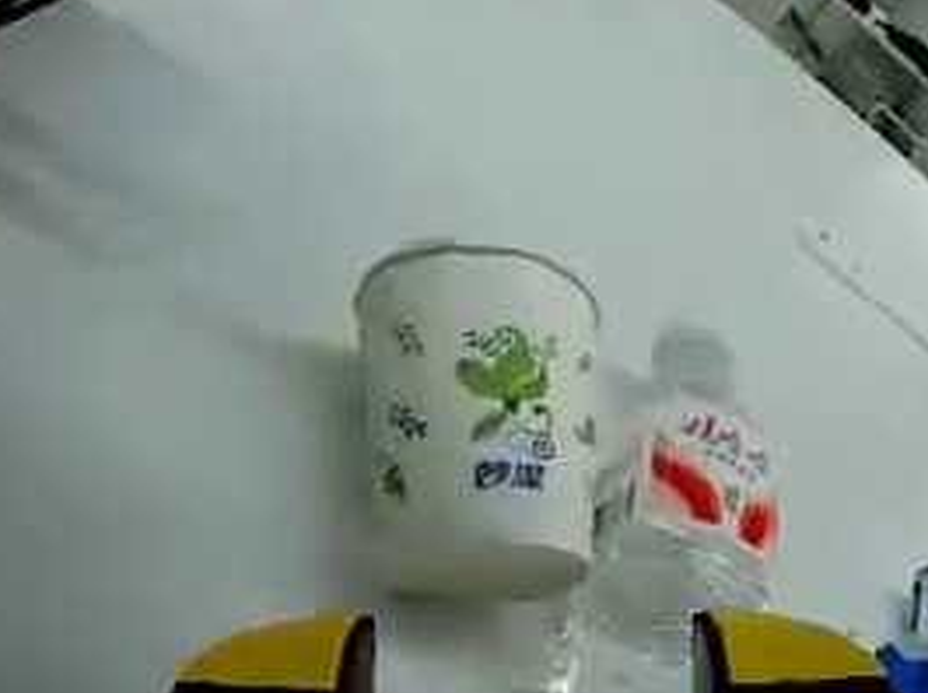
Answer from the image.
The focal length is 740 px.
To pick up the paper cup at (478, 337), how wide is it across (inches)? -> Measured across, the paper cup at (478, 337) comes to 2.2 inches.
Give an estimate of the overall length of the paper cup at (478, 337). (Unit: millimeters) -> The overall length of the paper cup at (478, 337) works out to 90 millimeters.
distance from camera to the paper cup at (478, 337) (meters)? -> The depth of the paper cup at (478, 337) is 0.180 meters.
